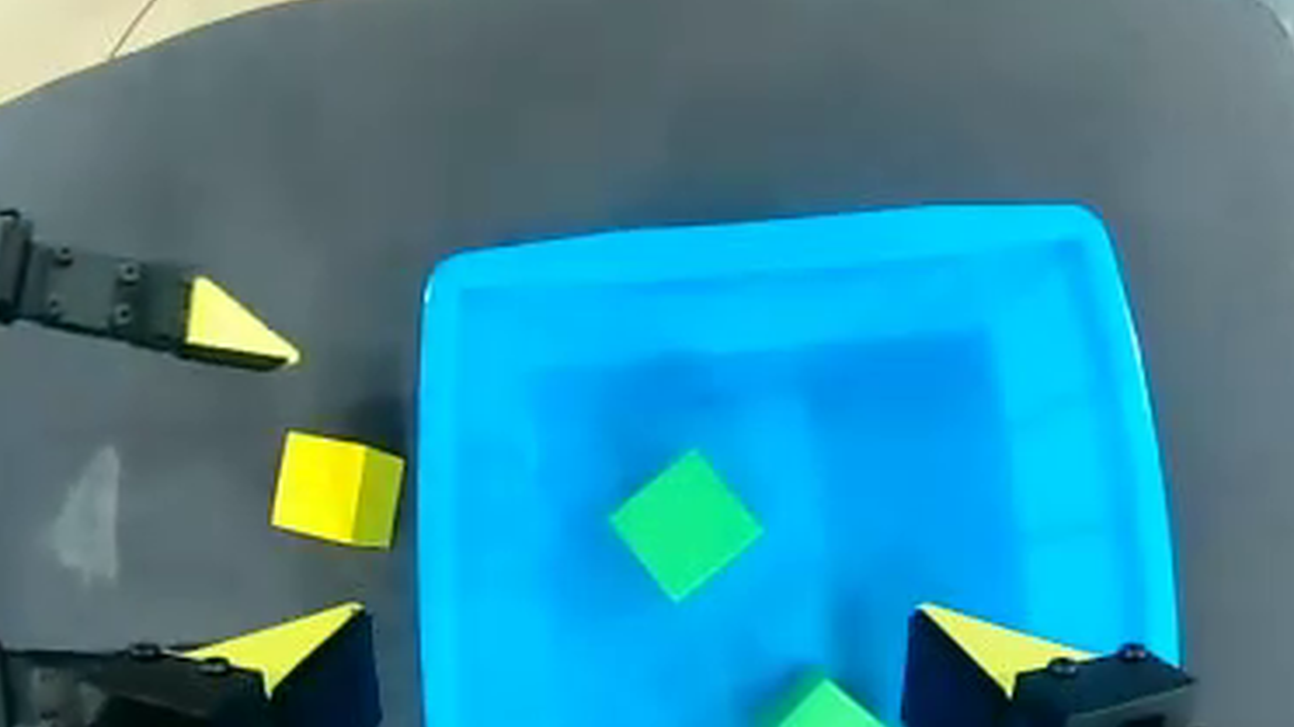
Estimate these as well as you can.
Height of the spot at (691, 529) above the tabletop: 3.8 centimeters
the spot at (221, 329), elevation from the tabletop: 6.9 centimeters
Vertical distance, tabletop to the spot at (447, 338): 7.3 centimeters
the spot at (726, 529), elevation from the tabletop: 3.8 centimeters
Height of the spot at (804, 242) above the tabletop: 7.5 centimeters
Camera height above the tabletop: 22.5 centimeters
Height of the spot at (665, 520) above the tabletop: 3.8 centimeters
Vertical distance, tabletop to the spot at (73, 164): 0.0 centimeters
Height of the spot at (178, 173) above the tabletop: 0.0 centimeters
